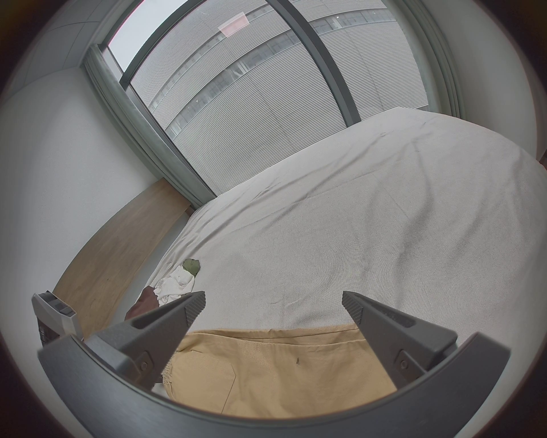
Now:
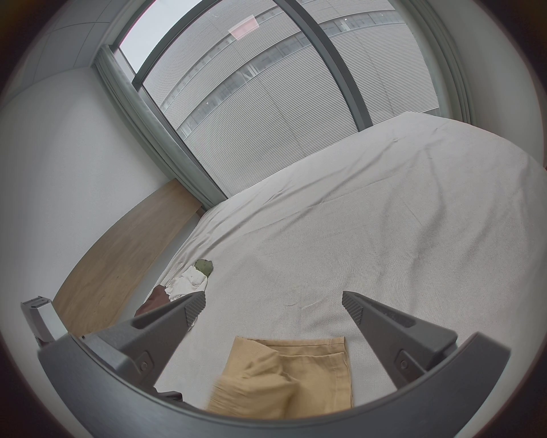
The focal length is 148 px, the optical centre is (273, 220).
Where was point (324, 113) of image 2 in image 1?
[313, 110]
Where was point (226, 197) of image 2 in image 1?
[215, 195]
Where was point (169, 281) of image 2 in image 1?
[158, 281]
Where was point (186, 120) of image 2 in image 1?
[176, 118]
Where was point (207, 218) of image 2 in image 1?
[196, 217]
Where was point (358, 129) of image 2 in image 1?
[347, 125]
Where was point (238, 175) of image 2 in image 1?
[227, 173]
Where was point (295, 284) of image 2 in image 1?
[279, 281]
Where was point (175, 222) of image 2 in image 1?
[164, 222]
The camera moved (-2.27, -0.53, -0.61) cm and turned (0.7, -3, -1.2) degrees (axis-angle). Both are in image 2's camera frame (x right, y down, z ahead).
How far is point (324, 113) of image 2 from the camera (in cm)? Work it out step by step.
Same point in image 1: (313, 110)
Lens distortion: too large to triangulate
Depth ≈ 91.0 cm
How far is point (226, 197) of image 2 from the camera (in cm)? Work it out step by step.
Same point in image 1: (215, 195)
Lens distortion: small
With the camera's turn undone = (215, 195) rotated by (-0.7, 3, 1.2) degrees = (224, 196)
Parallax in x = 224 - 226 = -2 px, too small to triangulate
Depth ≈ 143.2 cm
